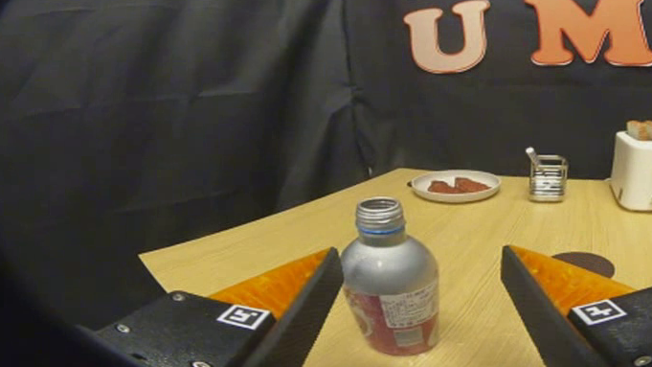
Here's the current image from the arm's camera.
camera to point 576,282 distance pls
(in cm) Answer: 9 centimetres
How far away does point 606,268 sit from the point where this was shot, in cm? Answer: 26 centimetres
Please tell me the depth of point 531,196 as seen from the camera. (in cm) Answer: 58 centimetres
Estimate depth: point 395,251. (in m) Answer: 0.20 metres
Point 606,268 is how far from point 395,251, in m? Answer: 0.31 metres
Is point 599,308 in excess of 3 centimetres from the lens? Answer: yes
